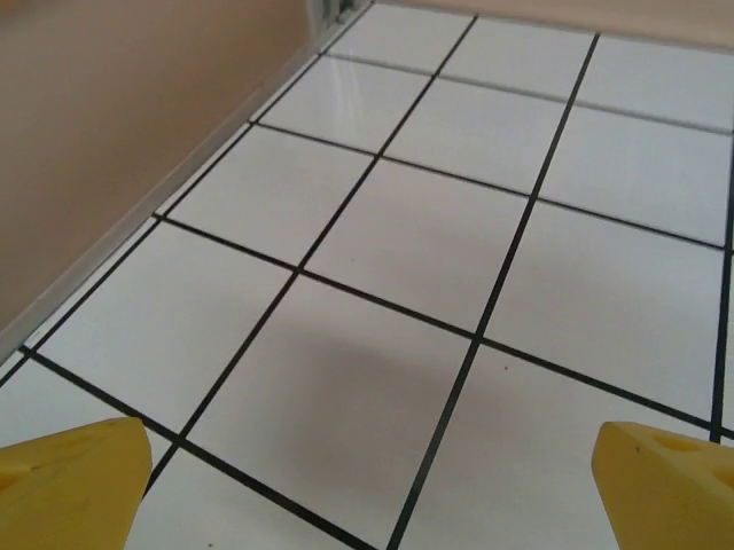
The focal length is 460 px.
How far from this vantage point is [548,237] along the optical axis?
0.808 feet

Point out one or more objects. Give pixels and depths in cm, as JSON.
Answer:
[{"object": "white tiled table", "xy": [459, 241], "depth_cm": 25.0}, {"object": "tan wall", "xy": [103, 125], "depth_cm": 30.2}]

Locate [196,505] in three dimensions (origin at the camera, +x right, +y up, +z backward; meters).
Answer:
(-0.068, -0.092, -0.181)

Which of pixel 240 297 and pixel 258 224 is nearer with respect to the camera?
pixel 240 297

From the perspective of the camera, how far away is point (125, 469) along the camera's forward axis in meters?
0.086

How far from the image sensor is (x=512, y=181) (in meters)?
0.273

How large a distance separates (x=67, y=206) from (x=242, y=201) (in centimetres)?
12.1

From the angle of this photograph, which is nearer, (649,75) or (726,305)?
(726,305)

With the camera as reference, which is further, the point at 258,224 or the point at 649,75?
the point at 649,75

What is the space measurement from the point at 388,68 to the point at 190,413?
0.963 ft

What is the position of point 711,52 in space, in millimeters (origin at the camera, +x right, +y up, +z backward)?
(258, 168, -335)

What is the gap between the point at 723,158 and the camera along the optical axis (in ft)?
0.887

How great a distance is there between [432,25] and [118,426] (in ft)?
1.337

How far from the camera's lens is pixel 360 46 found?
382 mm

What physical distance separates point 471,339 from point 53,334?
21.5cm

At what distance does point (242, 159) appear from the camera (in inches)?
12.05

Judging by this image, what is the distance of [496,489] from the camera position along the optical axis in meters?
0.175

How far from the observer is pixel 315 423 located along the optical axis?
0.197m
